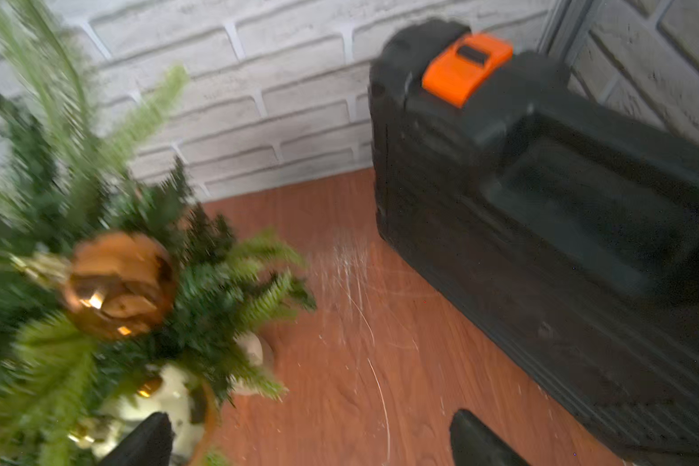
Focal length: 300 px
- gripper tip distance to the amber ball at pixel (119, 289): 5 inches
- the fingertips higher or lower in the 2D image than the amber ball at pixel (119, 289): lower
